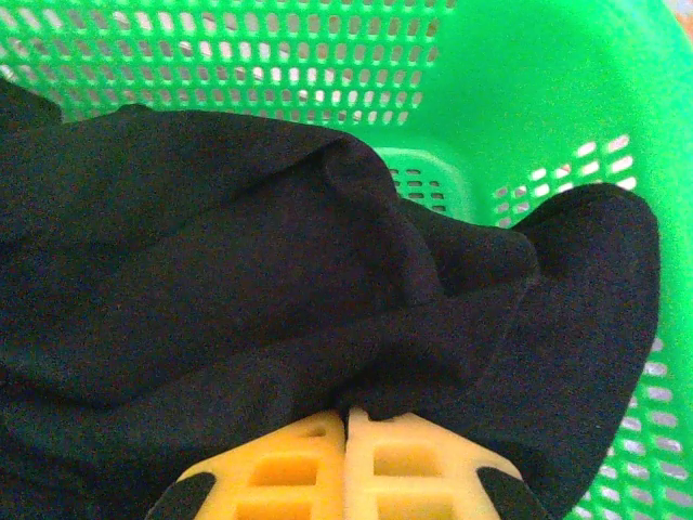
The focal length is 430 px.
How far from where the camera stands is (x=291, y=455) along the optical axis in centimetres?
7.1

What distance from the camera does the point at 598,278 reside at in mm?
108

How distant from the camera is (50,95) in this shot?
16.7cm

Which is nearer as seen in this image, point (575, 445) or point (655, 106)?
point (575, 445)

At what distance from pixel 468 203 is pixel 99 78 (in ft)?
0.541

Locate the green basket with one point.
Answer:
(520,98)

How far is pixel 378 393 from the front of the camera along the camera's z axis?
8.6cm

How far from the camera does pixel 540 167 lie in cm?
16.8

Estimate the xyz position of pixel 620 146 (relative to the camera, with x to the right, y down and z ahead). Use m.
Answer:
(0.091, -0.037, 0.138)

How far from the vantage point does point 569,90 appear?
0.486ft

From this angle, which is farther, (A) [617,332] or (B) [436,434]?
(A) [617,332]

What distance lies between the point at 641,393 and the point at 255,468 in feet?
0.430

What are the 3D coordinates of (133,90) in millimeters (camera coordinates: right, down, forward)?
(-83, -68, 169)

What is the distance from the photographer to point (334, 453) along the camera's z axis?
0.225ft

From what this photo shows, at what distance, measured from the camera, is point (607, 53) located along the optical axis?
0.134 meters

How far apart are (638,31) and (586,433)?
12.0 centimetres

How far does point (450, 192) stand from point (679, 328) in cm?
10.7

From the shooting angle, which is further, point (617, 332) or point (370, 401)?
point (617, 332)
